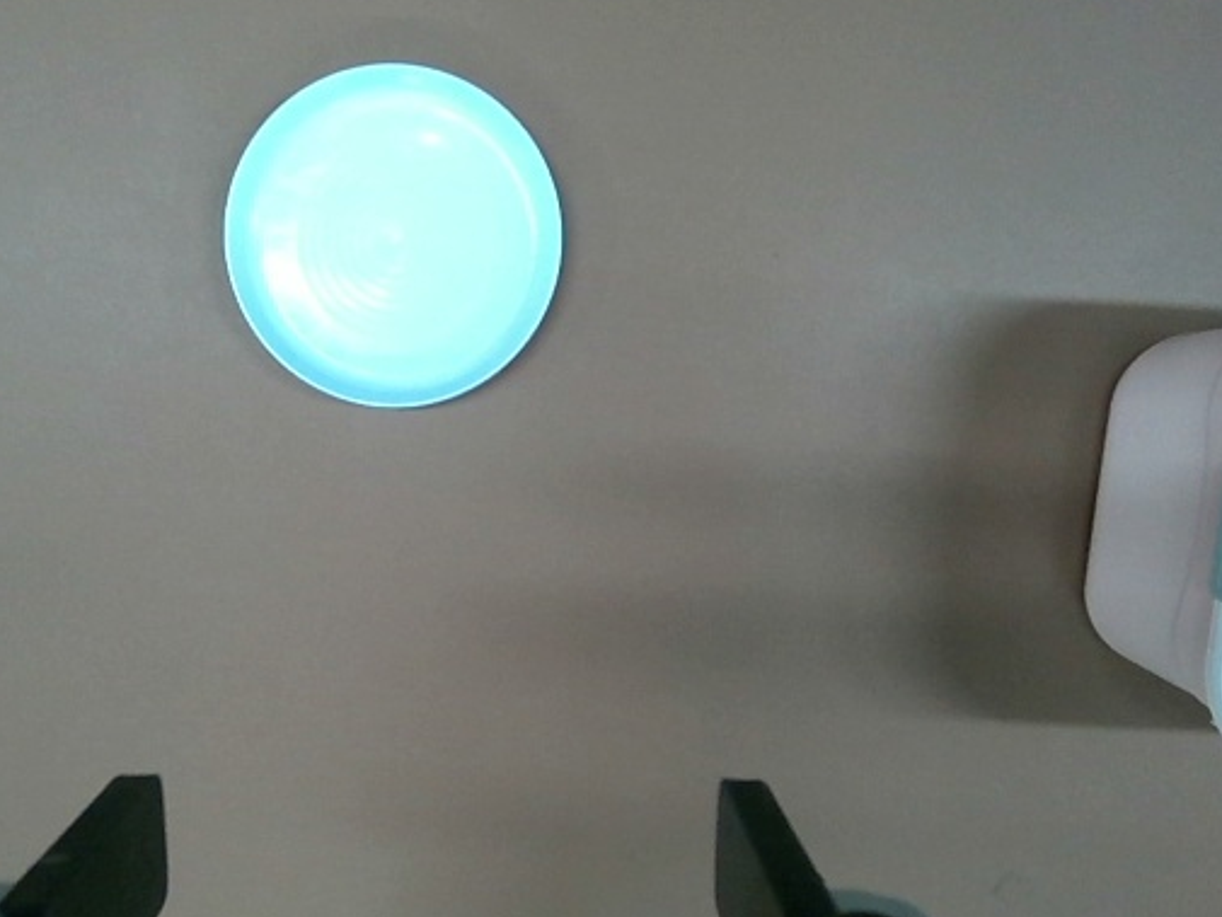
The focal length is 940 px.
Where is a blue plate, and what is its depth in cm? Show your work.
Pixel: (395, 235)
Edge pixels: (393, 64), (393, 407)
Apparent size = 407 - 64 = 343 px
Real size ~ 18.6 cm
Depth = focal length * real size / apparent size = 940 * 18.6 / 343 = 51.0 cm
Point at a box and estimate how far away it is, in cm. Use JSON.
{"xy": [1172, 528], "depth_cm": 47.8}
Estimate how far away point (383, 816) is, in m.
0.572
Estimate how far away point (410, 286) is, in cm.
53.2
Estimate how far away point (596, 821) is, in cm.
57.7
